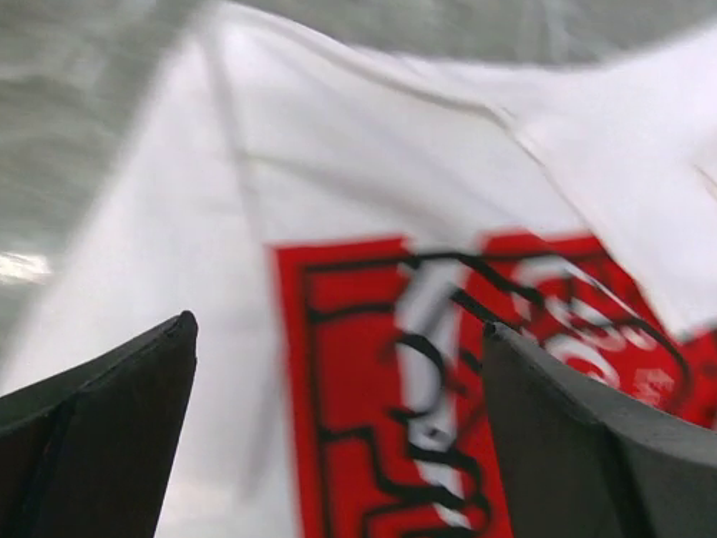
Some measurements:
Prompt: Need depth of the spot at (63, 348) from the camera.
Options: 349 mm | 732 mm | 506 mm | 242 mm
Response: 242 mm

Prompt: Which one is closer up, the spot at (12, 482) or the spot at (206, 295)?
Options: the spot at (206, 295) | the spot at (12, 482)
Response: the spot at (12, 482)

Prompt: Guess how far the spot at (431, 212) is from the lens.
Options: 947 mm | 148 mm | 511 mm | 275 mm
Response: 275 mm

